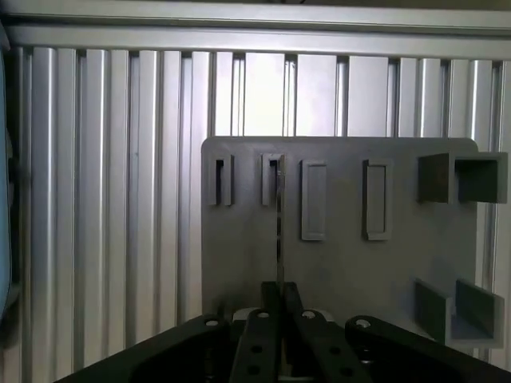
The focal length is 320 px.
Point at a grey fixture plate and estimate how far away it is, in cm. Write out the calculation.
Position in the image: (362, 239)
Edges: (202, 232), (475, 236)
Size in pixels = √((475 - 202)² + (236 - 232)²) = 273 px
Actual size ≈ 20.7 cm
Distance = focal length × actual size / size in pixels = 320 × 20.7 / 273 = 24.3 cm
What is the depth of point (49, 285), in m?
0.24
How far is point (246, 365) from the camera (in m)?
0.08
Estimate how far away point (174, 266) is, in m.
0.24
